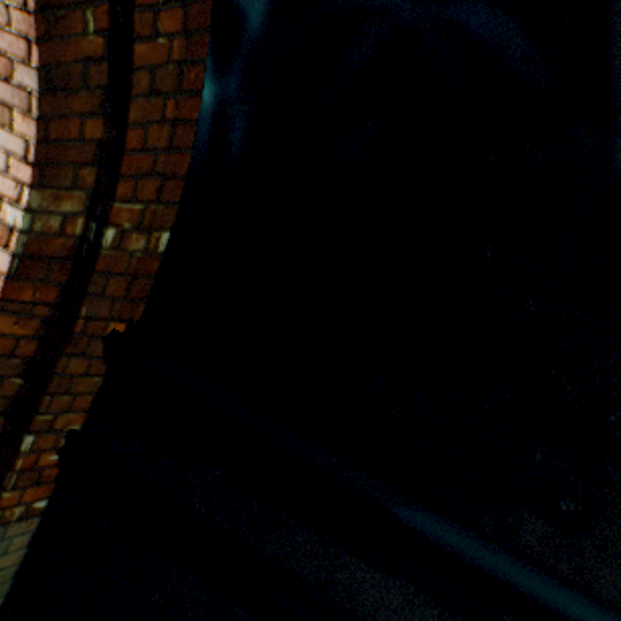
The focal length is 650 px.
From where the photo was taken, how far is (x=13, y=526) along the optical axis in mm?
2771

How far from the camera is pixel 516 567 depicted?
2264 millimetres

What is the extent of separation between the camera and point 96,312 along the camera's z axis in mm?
2645

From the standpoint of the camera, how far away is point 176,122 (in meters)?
2.59

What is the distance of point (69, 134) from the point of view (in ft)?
7.60

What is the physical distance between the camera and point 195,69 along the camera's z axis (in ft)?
8.38

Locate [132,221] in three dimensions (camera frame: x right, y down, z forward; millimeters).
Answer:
(-737, -351, 2612)

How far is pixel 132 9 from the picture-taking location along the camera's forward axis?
7.17 ft

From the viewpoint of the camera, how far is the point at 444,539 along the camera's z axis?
2315 mm

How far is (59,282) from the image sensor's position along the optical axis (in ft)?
8.40
